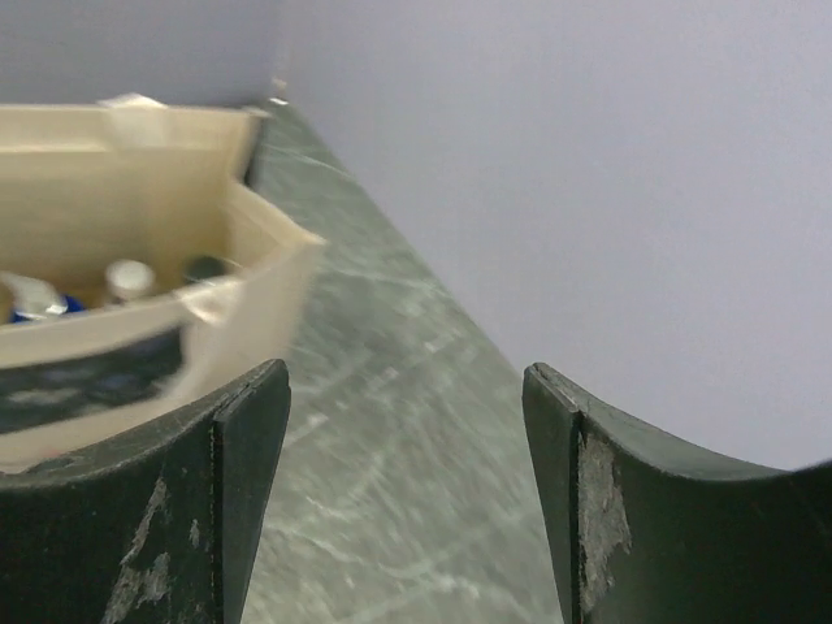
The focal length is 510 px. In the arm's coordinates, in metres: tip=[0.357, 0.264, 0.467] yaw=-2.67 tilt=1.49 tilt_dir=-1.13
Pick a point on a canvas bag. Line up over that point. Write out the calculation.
Canvas bag: pixel (131, 176)
Spot straight below the gripper: (264, 572)
Error right in the image: about -0.169 m
Error up in the image: about 0.243 m
Image right, in the arm's axes = (cos(yaw), sin(yaw)) = (cos(-2.67), sin(-2.67)) = (-0.891, -0.454)
Image up, in the arm's axes = (-sin(yaw), cos(yaw)) = (0.454, -0.891)
Move = error right * image right + error up * image up = -0.169 * (-0.891, -0.454) + 0.243 * (0.454, -0.891) = (0.261, -0.140) m
Goal = tip + move = (0.357, 0.264) + (0.261, -0.140) = (0.618, 0.124) m
Distance to move = sqrt(0.261^2 + (-0.140)^2) = 0.296 m
Lined up to begin with (within 0.02 m)? 0.296 >= 0.02, so no
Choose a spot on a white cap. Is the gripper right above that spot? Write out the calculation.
White cap: pixel (131, 280)
Spot straight below the gripper: (264, 572)
Error right in the image: about -0.163 m
Error up in the image: about 0.200 m
Image right, in the arm's axes = (cos(yaw), sin(yaw)) = (cos(-2.67), sin(-2.67)) = (-0.891, -0.454)
Image up, in the arm's axes = (-sin(yaw), cos(yaw)) = (0.454, -0.891)
Move = error right * image right + error up * image up = -0.163 * (-0.891, -0.454) + 0.200 * (0.454, -0.891) = (0.236, -0.104) m
Goal = tip + move = (0.357, 0.264) + (0.236, -0.104) = (0.593, 0.160) m
Distance to move = sqrt(0.236^2 + (-0.104)^2) = 0.258 m
Lined up (within 0.02 m)? 0.258 >= 0.02, so no
